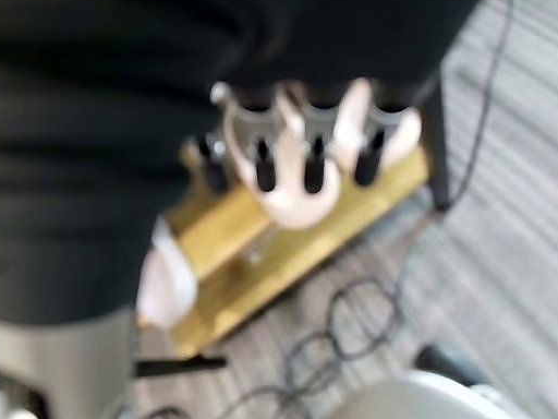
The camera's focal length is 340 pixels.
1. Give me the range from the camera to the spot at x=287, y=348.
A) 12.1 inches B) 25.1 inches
B
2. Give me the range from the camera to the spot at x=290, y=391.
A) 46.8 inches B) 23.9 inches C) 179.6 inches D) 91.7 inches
B
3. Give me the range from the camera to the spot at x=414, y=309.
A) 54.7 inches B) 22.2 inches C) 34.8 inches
B
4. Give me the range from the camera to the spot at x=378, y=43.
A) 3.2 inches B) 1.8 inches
A
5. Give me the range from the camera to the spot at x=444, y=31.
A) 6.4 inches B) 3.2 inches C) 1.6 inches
B
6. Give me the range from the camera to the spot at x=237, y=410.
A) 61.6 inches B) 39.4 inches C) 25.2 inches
C
